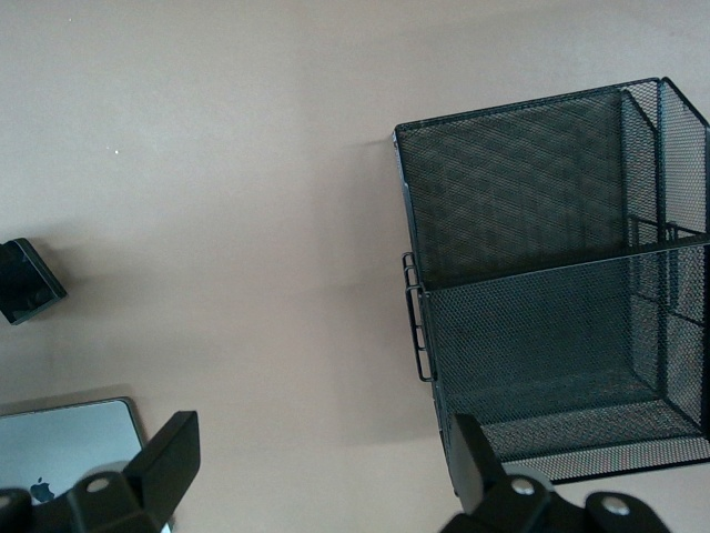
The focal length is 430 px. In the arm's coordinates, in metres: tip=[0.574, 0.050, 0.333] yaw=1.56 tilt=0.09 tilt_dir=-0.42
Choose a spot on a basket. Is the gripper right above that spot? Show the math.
Basket: at (610, 278)
Spot straight below the gripper: (356, 260)
Offset right in the picture: about 0.289 m
Offset up in the picture: about -0.022 m
Picture right, in the arm's axes = (cos(yaw), sin(yaw)) = (cos(1.56), sin(1.56)) = (0.011, 1.000)
Picture up, in the arm's axes = (-sin(yaw), cos(yaw)) = (-1.000, 0.011)
Move = offset right * picture right + offset up * picture up = 0.289 * (0.011, 1.000) + (-0.022) * (-1.000, 0.011) = (0.025, 0.289) m
New position = tip + move = (0.574, 0.050) + (0.025, 0.289) = (0.599, 0.339) m
Length of the move = sqrt(0.025^2 + 0.289^2) = 0.290 m
Lined up (within 0.02 m)? 0.290 >= 0.02, so no
